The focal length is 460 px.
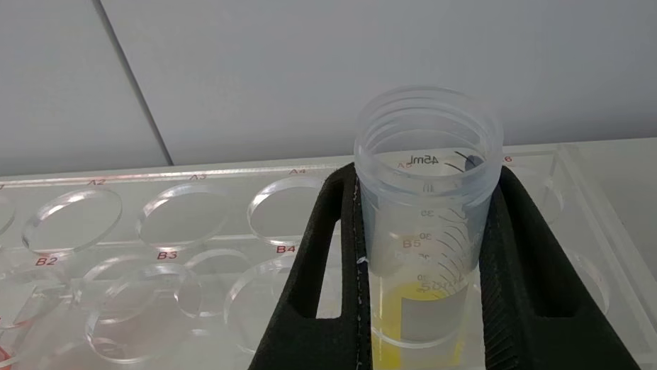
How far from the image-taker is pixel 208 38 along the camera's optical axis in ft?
0.85

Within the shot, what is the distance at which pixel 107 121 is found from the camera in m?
0.30

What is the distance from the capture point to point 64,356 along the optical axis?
0.18 metres

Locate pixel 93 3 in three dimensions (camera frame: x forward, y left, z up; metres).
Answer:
(0.251, 0.118, 0.092)

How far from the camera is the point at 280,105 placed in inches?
11.14

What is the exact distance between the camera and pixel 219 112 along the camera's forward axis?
11.34 inches

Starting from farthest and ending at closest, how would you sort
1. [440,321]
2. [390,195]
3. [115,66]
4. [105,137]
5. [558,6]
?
[105,137] > [115,66] > [558,6] > [440,321] > [390,195]

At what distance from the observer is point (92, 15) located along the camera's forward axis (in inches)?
10.01

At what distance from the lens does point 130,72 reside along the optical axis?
0.28m

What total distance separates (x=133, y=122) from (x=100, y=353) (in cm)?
15.5

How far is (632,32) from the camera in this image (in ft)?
0.79

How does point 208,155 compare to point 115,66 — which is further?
point 208,155

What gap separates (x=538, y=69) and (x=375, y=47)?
0.315ft

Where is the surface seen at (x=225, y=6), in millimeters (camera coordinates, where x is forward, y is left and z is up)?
(246, 52, 92)

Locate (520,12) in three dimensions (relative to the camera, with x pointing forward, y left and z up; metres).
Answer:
(0.238, -0.103, 0.092)

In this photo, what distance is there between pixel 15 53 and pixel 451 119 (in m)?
0.25

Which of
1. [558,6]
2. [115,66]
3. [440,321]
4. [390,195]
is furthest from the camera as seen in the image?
[115,66]

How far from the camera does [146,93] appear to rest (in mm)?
281

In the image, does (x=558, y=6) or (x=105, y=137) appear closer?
(x=558, y=6)

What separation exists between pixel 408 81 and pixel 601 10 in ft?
0.36

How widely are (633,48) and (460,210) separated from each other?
0.21 meters

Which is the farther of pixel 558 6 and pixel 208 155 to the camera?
pixel 208 155

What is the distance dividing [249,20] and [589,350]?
22.5cm
